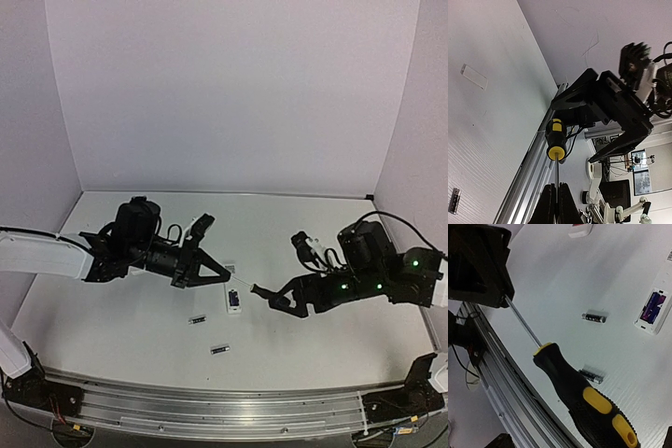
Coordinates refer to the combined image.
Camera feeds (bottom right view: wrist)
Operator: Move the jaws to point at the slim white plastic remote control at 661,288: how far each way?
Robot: right 10.5 centimetres, then up 4.7 centimetres
